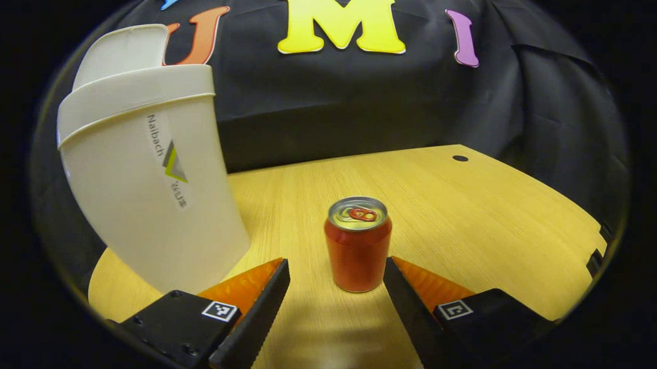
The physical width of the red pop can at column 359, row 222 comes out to 6 cm.
